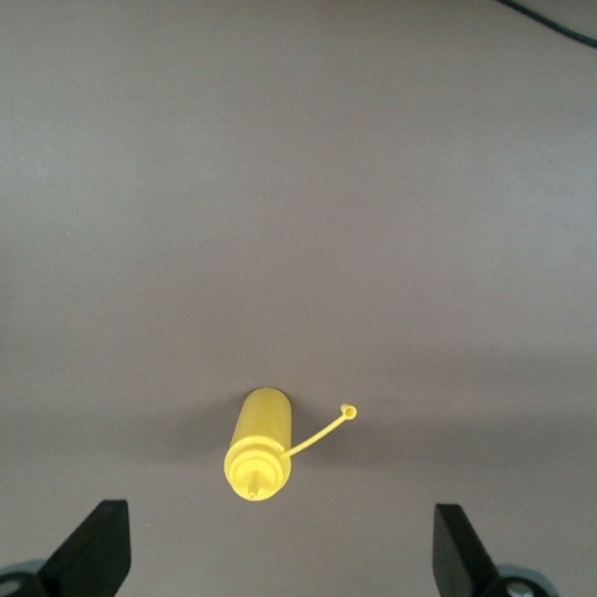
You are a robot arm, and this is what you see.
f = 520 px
Prompt: My fingers vs the yellow squeeze bottle seen at (258, 465): how far apart, left to right?
A) 1.2 inches left B) 1.2 inches right
Response: A

Prompt: Ignoring left-right and up-down, how far ahead of the fingers along the tool axis is the yellow squeeze bottle seen at (258, 465)?
A) 7.3 inches B) 14.7 inches C) 3.7 inches D) 1.8 inches
Response: A

